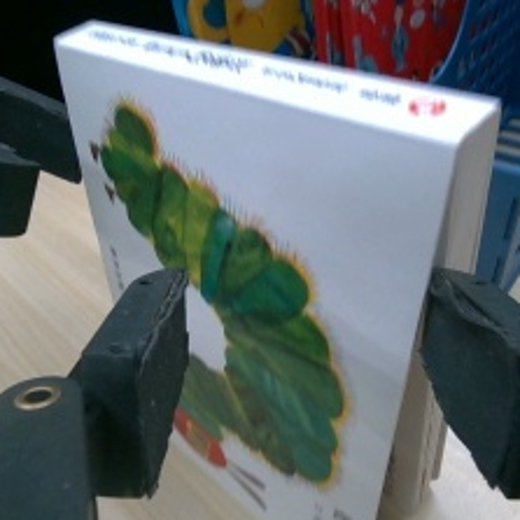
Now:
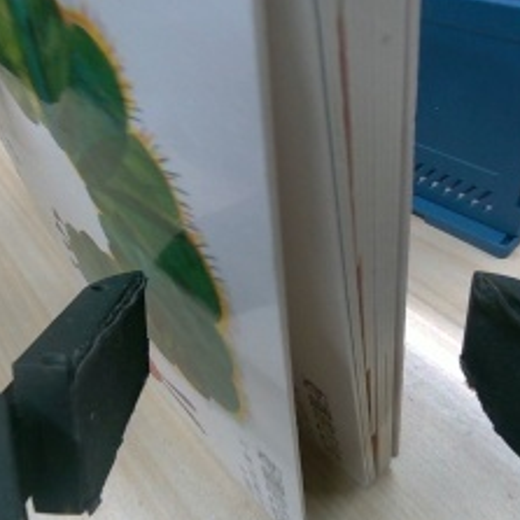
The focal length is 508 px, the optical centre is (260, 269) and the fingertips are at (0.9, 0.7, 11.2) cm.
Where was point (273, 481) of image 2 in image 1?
out of view
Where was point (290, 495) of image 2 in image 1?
out of view
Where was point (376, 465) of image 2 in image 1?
[421, 491]
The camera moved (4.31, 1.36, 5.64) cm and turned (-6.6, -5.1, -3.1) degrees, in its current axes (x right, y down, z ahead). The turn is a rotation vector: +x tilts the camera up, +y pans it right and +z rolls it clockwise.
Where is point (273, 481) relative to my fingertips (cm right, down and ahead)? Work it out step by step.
In image 1: out of view, so can't triangulate
Depth ≈ 13.3 cm
Right of the camera = (x − centre x) × depth / focal length = (273 − 260) × 13.3 / 508 = 0.3 cm
Down from the camera = (y − centre y) × depth / focal length = (481 − 269) × 13.3 / 508 = 5.6 cm
Offset = (right, down, depth) − fingertips = (0.3, 5.6, 13.3) − (0.9, 0.7, 11.2) = (-0.6, 4.9, 2.1) cm
Between the fingers? no
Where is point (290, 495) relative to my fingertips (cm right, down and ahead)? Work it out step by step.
In image 1: out of view, so can't triangulate
Depth ≈ 12.7 cm
Right of the camera = (x − centre x) × depth / focal length = (290 − 260) × 12.7 / 508 = 0.8 cm
Down from the camera = (y − centre y) × depth / focal length = (495 − 269) × 12.7 / 508 = 5.6 cm
Offset = (right, down, depth) − fingertips = (0.8, 5.6, 12.7) − (0.9, 0.7, 11.2) = (-0.1, 4.9, 1.5) cm
Between the fingers? no
